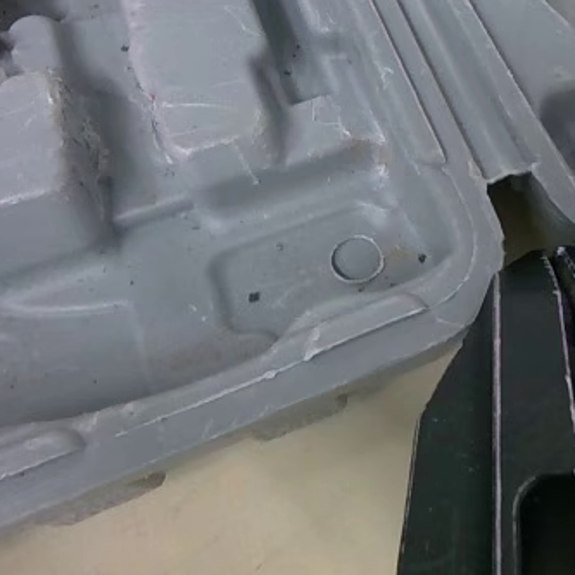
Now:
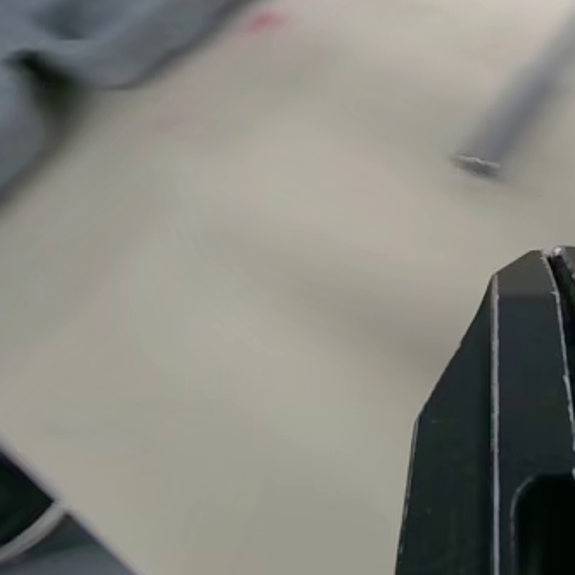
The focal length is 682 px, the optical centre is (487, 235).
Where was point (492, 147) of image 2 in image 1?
out of view
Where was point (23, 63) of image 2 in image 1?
out of view
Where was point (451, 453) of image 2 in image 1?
on the gripper
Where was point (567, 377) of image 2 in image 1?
on the gripper
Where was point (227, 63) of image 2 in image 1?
out of view
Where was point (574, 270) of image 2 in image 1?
on the gripper
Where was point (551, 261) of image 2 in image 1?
on the gripper
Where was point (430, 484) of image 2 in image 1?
on the gripper
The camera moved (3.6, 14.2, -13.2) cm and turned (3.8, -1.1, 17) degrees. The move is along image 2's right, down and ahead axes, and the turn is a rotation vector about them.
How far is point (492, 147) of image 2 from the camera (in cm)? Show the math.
In image 1: out of view, so can't triangulate
Depth ≈ 18.1 cm
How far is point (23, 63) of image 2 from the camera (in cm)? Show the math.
In image 1: out of view, so can't triangulate
Depth ≈ 18.7 cm
